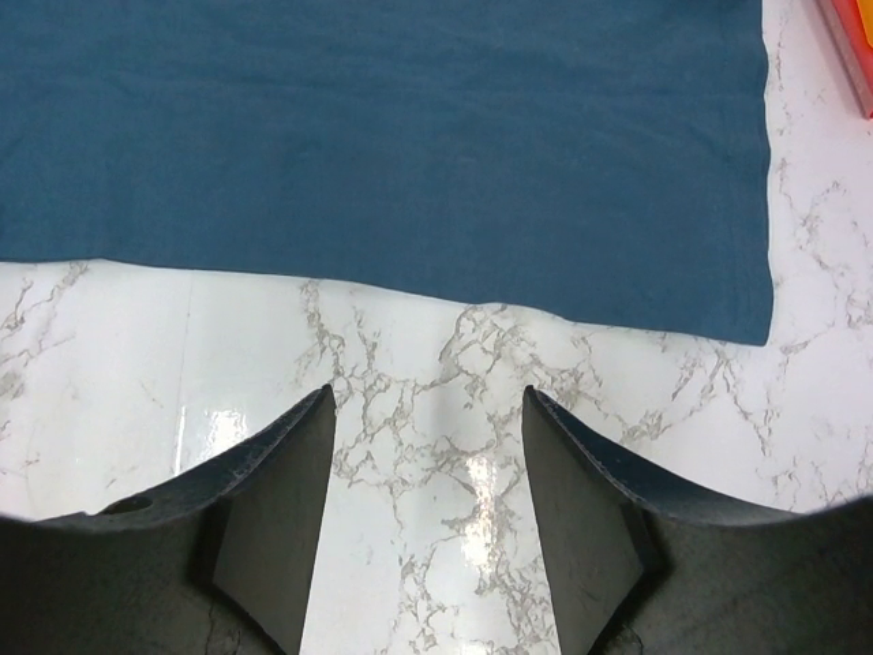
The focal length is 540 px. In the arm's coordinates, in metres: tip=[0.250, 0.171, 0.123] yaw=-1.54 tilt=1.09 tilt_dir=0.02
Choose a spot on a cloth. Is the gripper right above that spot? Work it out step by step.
Cloth: at (555, 156)
Where the gripper would land: (423, 422)
Gap right in the picture ≈ 0.071 m
Gap up in the picture ≈ 0.141 m
Picture right, in the arm's axes = (cos(yaw), sin(yaw)) = (cos(-1.54), sin(-1.54)) = (0.031, -1.000)
Picture up, in the arm's axes = (-sin(yaw), cos(yaw)) = (1.000, 0.031)
Move = gap right × picture right + gap up × picture up = 0.071 × (0.031, -1.000) + 0.141 × (1.000, 0.031) = (0.143, -0.067) m
New position = tip + move = (0.250, 0.171) + (0.143, -0.067) = (0.393, 0.104) m
Length of the move = √(0.143² + (-0.067)²) = 0.158 m
Lined up (within 0.02 m)? 0.158 ≥ 0.02, so no
